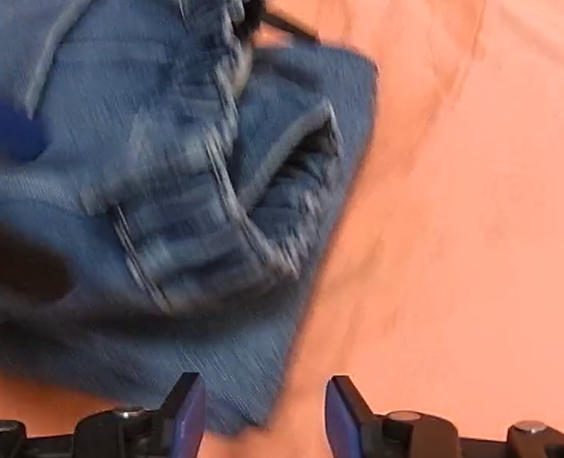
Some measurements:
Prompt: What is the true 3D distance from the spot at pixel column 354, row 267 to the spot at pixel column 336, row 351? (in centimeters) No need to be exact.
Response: I get 4 cm.

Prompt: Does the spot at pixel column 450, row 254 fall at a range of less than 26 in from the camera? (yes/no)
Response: yes

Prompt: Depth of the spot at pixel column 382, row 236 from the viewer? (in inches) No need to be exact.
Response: It's roughly 11 in from the lens.

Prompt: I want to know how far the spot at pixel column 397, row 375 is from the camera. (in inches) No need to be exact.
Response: Close to 9 in.

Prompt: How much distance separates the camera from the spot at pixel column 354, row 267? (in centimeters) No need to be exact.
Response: Maybe 27 cm.

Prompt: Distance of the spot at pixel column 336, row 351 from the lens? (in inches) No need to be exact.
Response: The spot at pixel column 336, row 351 sits about 10 in away.

